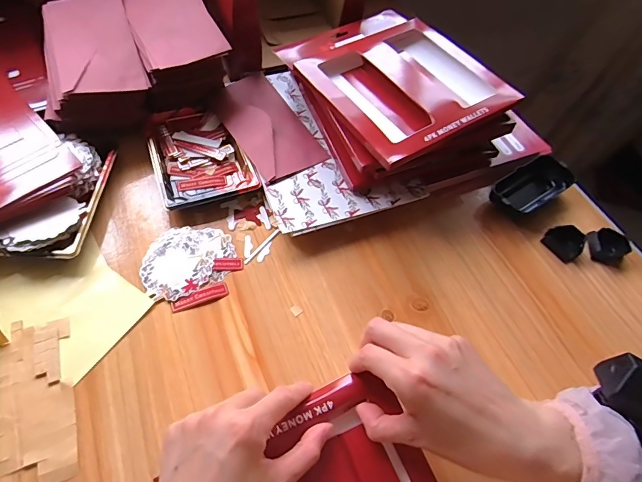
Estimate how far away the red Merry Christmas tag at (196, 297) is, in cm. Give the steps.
Opposite edges: (171, 308), (227, 288)
Physical size ≈ 6.0 cm
Apparent size = √((227 − 171)² + (308 − 288)²) = 59 px
Focal length ≈ 400 px
Depth = focal length × physical size / apparent size = 400 × 6.0 / 59 = 40.7 cm
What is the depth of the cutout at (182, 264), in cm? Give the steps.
Opposite edges: (144, 256), (236, 256)
Physical size ≈ 9.9 cm
Apparent size = 236 − 144 = 92 px
Depth = focal length × physical size / apparent size = 400 × 9.9 / 92 = 43.0 cm
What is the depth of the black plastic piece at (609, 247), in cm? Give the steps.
Opposite edges: (588, 246), (631, 246)
Physical size ≈ 4.9 cm
Apparent size = 631 − 588 = 43 px
Depth = focal length × physical size / apparent size = 400 × 4.9 / 43 = 45.6 cm
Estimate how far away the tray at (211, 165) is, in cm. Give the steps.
Opposite edges: (157, 186), (250, 161)
Physical size ≈ 11.9 cm
Apparent size = √((250 − 157)² + (186 − 161)²) = 96 px
Depth = focal length × physical size / apparent size = 400 × 11.9 / 96 = 49.6 cm
